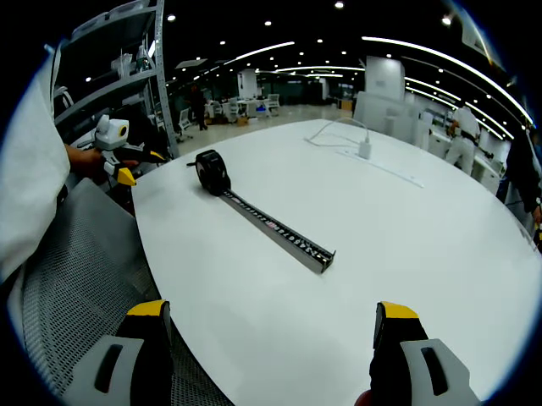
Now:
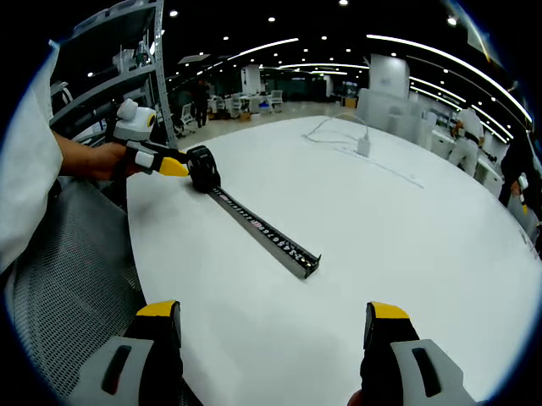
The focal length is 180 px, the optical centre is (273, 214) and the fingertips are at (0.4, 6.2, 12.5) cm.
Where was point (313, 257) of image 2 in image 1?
[328, 253]
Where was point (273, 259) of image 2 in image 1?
[290, 256]
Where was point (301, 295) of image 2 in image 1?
[313, 291]
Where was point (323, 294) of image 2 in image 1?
[338, 288]
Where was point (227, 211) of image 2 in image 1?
[240, 213]
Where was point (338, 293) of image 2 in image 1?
[351, 286]
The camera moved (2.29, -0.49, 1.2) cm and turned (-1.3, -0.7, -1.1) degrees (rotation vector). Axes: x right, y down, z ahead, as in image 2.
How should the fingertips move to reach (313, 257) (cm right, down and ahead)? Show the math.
Match in image 1: (328, 253)
Lens distortion: too large to triangulate
Estimated depth ≈ 19.9 cm
Right of the camera ≈ 4.7 cm
Down from the camera ≈ 4.9 cm
Offset = (right, down, depth) - fingertips = (4.7, 4.9, 19.9) - (0.4, 6.2, 12.5) = (4.3, -1.3, 7.4) cm
Between the fingers? no
